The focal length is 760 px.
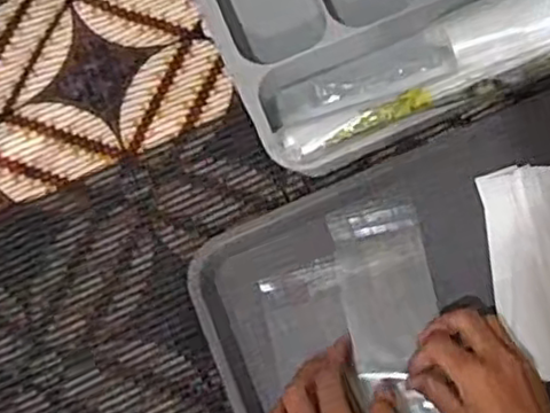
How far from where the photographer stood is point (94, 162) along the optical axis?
0.661 meters

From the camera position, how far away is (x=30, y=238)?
656 millimetres

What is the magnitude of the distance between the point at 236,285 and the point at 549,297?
236 millimetres

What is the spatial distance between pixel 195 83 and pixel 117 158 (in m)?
0.088

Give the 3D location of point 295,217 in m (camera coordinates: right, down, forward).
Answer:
(0.021, 0.008, 0.613)

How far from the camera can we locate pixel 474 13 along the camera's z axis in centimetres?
58.7

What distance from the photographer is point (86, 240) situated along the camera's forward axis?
645mm

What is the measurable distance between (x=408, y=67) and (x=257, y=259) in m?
0.196

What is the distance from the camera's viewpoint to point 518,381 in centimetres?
48.7

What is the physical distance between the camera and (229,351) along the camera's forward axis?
588 millimetres

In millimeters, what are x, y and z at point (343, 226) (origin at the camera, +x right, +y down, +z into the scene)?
(58, 15, 604)

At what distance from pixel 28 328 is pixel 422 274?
301mm

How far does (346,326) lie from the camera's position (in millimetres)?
583

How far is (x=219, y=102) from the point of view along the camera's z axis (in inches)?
25.91

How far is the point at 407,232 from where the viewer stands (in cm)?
59.0

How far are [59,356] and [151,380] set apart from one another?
7.4cm

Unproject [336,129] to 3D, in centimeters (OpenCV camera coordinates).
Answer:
(4.8, -5.6, 54.6)
